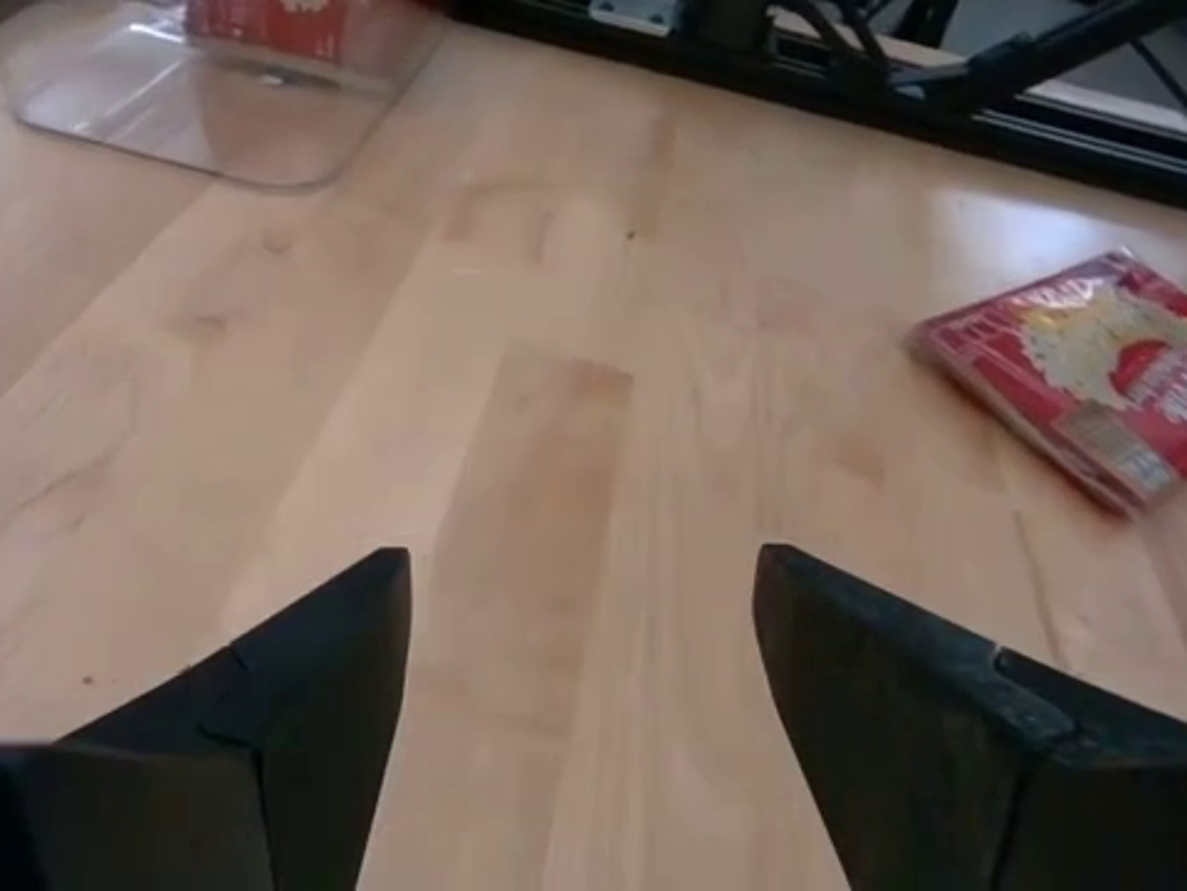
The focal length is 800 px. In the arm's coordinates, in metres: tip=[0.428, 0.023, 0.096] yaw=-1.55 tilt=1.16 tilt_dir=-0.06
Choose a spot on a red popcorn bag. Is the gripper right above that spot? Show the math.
Red popcorn bag: pixel (1096, 357)
Where the gripper would land: (486, 850)
Gap right in the image: about 0.239 m
Gap up in the image: about 0.189 m
Image right, in the arm's axes = (cos(yaw), sin(yaw)) = (cos(-1.55), sin(-1.55)) = (0.021, -1.000)
Image up, in the arm's axes = (-sin(yaw), cos(yaw)) = (1.000, 0.021)
Move = gap right * image right + gap up * image up = 0.239 * (0.021, -1.000) + 0.189 * (1.000, 0.021) = (0.194, -0.235) m
Goal = tip + move = (0.428, 0.023) + (0.194, -0.235) = (0.622, -0.212) m
Length of the move = sqrt(0.194^2 + (-0.235)^2) = 0.305 m
Lined up (within 0.02 m)? 0.305 >= 0.02, so no
